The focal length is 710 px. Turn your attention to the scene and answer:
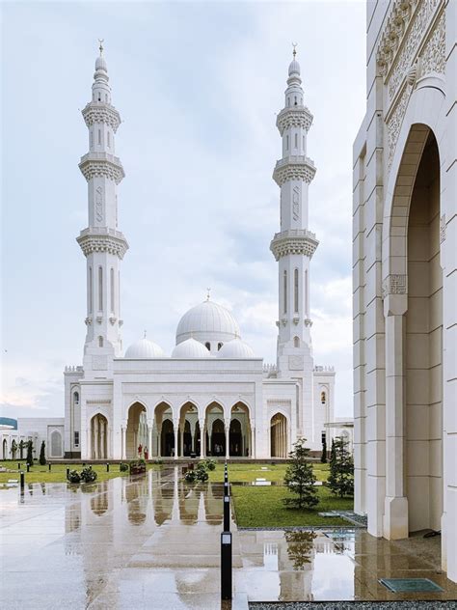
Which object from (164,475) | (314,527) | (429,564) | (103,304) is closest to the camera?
(429,564)

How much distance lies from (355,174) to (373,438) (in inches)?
208

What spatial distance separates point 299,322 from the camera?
1965 inches

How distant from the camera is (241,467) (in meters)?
36.3

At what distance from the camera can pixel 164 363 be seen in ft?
157

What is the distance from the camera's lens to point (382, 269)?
10.8m

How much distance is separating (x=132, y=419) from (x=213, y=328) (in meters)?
14.1

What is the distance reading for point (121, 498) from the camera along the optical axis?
16875 mm

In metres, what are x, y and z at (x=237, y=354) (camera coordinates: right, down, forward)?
(0.72, 3.92, 55.97)

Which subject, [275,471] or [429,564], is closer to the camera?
[429,564]

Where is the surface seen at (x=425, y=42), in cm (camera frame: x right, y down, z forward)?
(238, -317, 857)

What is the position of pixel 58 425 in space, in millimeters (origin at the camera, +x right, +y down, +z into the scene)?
(-13570, 9572, 56500)

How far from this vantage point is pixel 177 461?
43.2 metres

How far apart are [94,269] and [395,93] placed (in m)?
40.8

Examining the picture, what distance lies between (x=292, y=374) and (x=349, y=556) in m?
42.3

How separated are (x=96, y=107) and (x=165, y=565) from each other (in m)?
46.6

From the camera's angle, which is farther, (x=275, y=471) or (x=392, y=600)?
(x=275, y=471)

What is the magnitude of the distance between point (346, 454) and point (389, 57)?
10542 mm

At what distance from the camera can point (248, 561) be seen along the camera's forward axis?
317 inches

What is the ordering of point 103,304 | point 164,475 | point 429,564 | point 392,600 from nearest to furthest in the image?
point 392,600 → point 429,564 → point 164,475 → point 103,304

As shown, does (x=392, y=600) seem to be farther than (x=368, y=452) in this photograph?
No

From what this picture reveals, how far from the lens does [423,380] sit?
34.2ft

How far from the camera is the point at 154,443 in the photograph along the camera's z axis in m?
60.9
